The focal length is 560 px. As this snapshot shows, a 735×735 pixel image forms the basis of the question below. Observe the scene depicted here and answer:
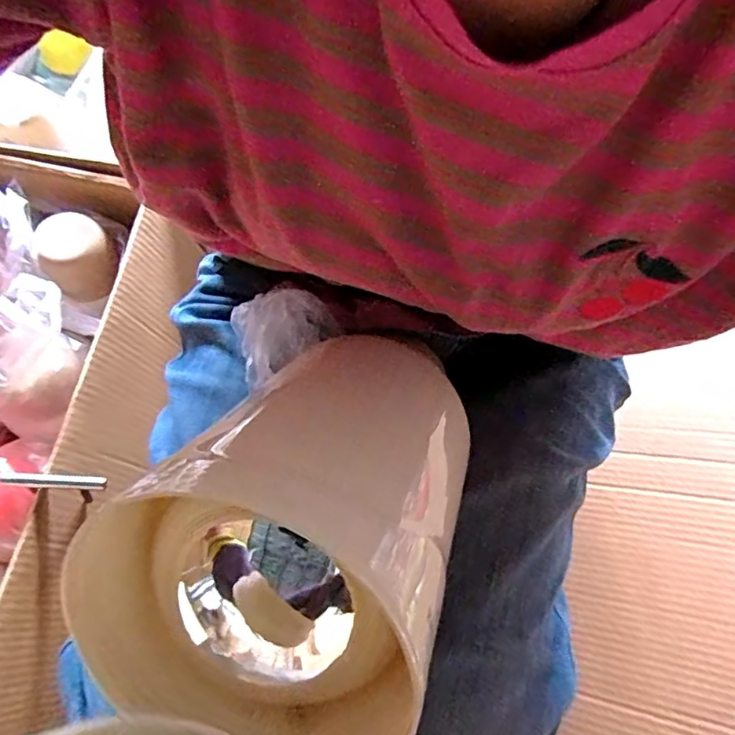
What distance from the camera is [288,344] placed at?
0.37 m

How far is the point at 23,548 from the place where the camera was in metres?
0.50

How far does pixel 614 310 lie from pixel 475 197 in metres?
0.10

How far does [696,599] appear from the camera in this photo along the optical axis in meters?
0.54

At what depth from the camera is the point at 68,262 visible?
2.026ft

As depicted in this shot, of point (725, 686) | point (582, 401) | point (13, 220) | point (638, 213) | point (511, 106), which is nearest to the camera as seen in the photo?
point (511, 106)

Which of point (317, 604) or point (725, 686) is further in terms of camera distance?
point (725, 686)

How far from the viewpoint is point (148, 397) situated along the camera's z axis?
0.62 metres

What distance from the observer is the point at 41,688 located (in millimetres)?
518

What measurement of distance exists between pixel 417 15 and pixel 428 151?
0.153ft

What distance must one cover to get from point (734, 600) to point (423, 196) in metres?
0.52

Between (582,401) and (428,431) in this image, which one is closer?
(428,431)

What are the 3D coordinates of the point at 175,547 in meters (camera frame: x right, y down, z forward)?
(-0.080, 0.075, 0.235)

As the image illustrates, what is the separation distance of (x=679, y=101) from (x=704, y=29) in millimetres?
21

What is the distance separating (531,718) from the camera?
31.7 cm

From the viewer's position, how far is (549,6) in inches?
6.98

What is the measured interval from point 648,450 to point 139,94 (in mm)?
588

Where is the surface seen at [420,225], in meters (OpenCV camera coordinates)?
(0.023, -0.060, 0.237)

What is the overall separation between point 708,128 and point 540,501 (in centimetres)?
24.7

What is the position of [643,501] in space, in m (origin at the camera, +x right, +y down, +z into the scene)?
(0.294, 0.143, 0.599)

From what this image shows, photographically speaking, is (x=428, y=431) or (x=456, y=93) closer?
(x=456, y=93)

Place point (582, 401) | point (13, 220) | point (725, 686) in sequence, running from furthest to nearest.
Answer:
point (13, 220) → point (725, 686) → point (582, 401)

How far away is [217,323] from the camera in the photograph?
425 mm
